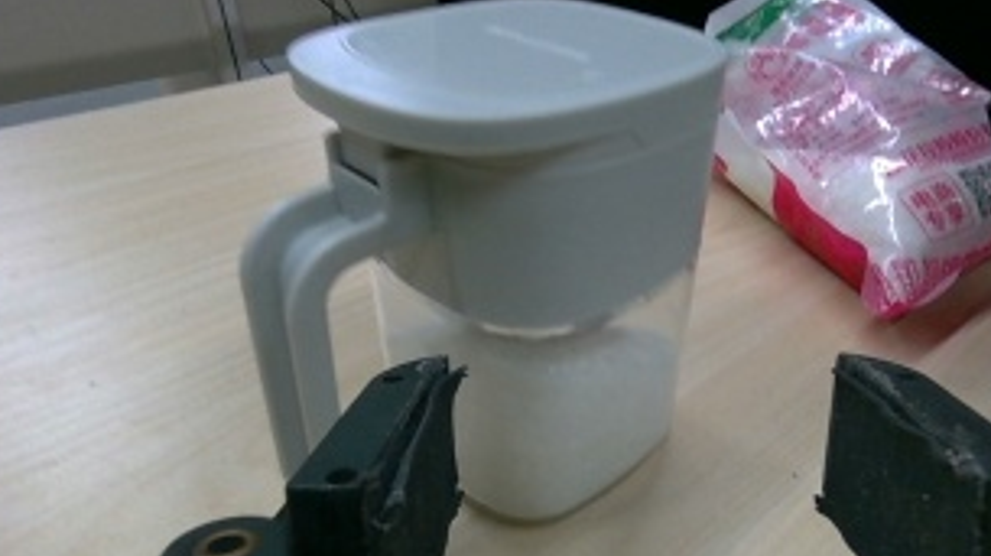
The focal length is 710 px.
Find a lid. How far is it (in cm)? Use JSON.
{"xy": [508, 73], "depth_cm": 13.8}
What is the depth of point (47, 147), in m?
0.380
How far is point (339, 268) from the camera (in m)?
0.131
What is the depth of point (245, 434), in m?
0.216
